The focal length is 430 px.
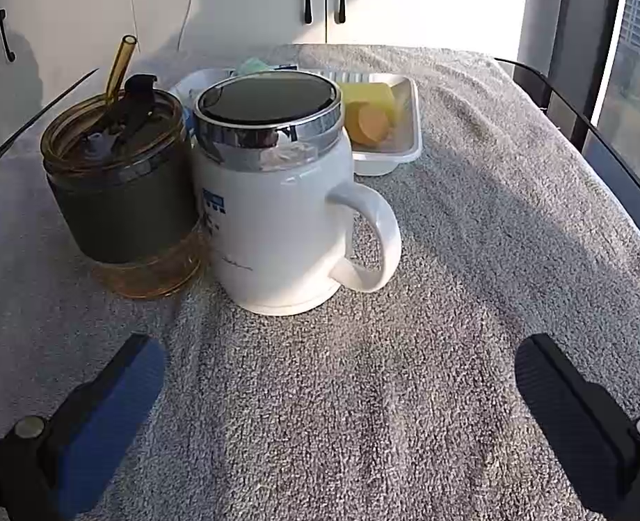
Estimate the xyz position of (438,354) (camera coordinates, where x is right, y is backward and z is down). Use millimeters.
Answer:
(66, -229, 54)

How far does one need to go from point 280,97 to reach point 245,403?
0.507ft

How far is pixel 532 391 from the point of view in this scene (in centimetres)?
8.7

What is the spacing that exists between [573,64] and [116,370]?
0.89 metres

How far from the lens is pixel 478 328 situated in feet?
0.78

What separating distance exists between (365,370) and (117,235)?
0.15 metres

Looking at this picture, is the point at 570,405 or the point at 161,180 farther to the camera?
the point at 161,180

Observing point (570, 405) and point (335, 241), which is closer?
point (570, 405)

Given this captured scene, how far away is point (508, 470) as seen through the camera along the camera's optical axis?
0.18m

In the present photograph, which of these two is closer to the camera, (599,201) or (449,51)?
(599,201)

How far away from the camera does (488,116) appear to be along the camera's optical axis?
1.444ft

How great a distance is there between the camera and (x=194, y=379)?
8.67 inches

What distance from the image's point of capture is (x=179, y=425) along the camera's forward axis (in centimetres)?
20.0

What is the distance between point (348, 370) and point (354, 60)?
0.51 meters

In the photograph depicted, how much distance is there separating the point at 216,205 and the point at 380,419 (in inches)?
5.22

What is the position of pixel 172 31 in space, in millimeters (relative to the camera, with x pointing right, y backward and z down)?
(-295, -710, -437)

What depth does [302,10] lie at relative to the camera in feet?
2.23

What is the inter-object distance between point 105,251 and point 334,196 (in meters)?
0.13

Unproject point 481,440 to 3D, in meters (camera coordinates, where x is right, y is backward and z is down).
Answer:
(0.079, -0.190, 0.092)

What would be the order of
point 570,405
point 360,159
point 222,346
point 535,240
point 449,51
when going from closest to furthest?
1. point 570,405
2. point 222,346
3. point 535,240
4. point 360,159
5. point 449,51

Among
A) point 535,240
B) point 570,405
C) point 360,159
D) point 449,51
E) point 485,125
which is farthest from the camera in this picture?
point 449,51

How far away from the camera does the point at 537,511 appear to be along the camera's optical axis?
157 mm

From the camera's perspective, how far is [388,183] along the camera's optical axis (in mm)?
346
